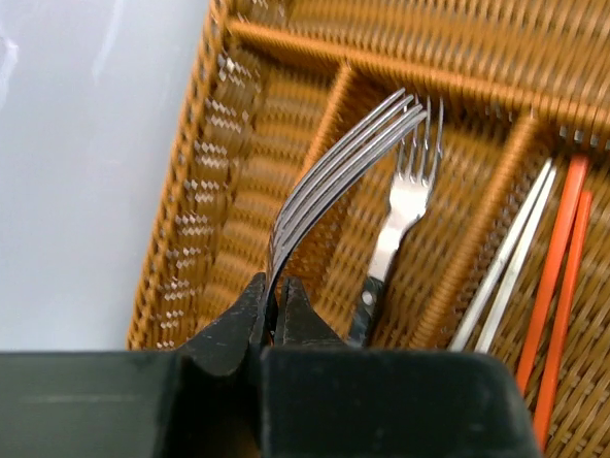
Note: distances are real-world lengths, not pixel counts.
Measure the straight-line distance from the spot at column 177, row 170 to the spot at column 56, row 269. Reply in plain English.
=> Roughly 15.0 centimeters in a straight line.
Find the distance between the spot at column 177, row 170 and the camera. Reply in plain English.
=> About 26.2 centimeters.
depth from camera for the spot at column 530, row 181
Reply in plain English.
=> Roughly 18.4 centimeters from the viewpoint.
